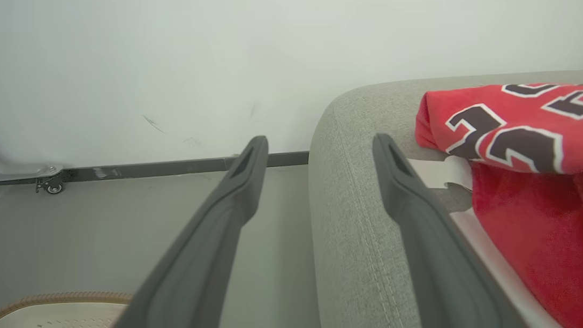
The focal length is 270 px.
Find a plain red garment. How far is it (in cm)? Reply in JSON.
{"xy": [564, 131], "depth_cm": 11.9}
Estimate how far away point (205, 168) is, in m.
0.847
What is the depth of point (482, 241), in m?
0.177
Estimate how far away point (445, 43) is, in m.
0.654
